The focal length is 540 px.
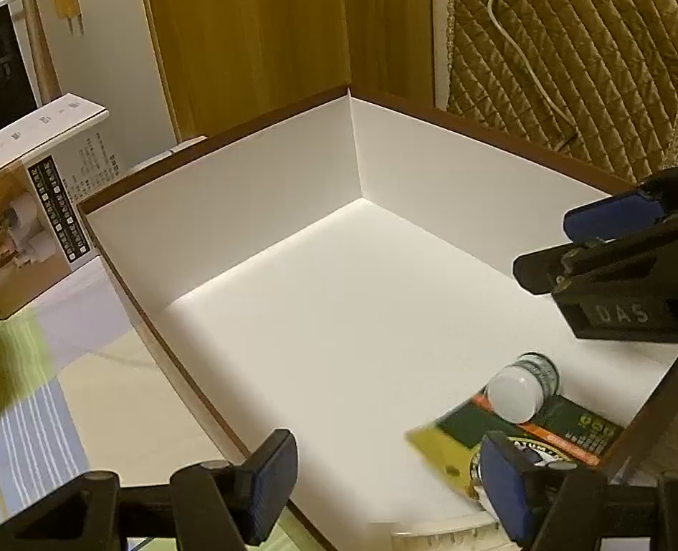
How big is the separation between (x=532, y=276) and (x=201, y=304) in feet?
0.914

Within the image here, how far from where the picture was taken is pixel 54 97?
3.885ft

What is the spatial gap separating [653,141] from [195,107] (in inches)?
23.70

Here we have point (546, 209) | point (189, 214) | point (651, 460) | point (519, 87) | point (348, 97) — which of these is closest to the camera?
point (651, 460)

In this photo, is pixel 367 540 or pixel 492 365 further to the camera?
pixel 492 365

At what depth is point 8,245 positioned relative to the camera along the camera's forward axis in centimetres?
42.0

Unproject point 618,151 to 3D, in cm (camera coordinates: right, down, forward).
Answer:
(37.5, -17.5, 64.2)

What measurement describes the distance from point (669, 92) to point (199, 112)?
607mm

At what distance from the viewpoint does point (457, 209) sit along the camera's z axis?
0.403 metres

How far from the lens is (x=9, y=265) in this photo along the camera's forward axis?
1.397 ft

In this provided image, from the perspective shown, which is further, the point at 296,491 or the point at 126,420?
the point at 126,420

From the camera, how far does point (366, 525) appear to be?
26.1 cm

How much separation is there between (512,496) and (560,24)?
716 mm

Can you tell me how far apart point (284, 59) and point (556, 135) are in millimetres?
410

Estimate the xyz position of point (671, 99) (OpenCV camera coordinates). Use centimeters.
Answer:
(40.7, -22.8, 54.6)

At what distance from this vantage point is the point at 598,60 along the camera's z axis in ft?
2.019

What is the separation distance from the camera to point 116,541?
72 millimetres

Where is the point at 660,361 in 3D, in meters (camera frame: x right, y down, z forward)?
(0.210, 0.054, 0.302)

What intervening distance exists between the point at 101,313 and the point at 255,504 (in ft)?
1.235

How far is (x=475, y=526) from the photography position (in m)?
0.245

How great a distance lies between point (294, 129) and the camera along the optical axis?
1.390 feet

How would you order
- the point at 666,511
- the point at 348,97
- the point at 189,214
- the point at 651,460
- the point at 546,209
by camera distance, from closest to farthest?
the point at 666,511
the point at 651,460
the point at 546,209
the point at 189,214
the point at 348,97

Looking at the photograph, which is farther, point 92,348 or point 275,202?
point 275,202
